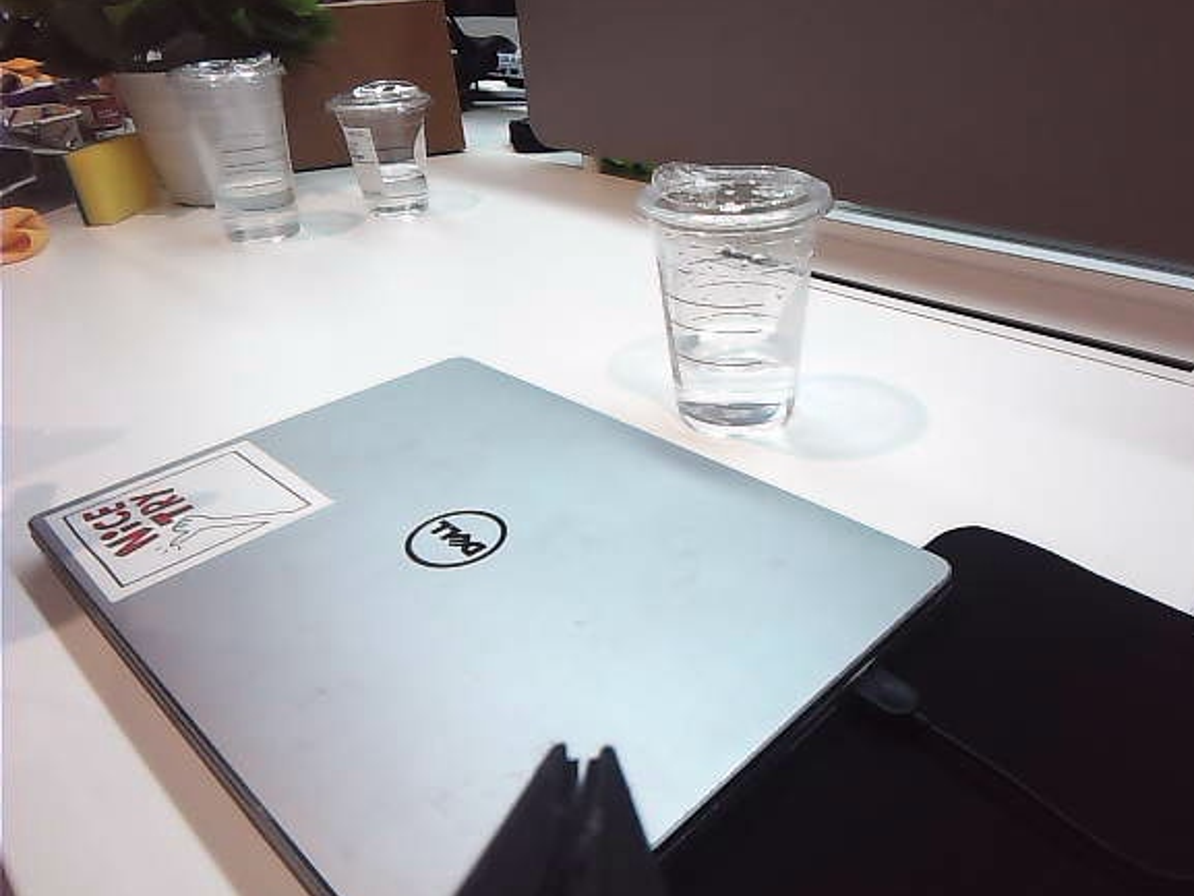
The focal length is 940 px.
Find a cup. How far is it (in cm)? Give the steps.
Position in the image: (731, 301)
Endpoints: (730, 431), (737, 166)
Apparent span = sqrt((737 - 730)^2 + (431 - 166)^2) = 265 px
Real span ≈ 13.6 cm
Distance = focal length * real span / apparent span = 940 * 13.6 / 265 = 48.2 cm
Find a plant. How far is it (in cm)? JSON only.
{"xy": [166, 9], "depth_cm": 90.3}
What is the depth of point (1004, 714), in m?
0.30
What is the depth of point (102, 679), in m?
0.34
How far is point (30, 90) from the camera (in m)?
1.16
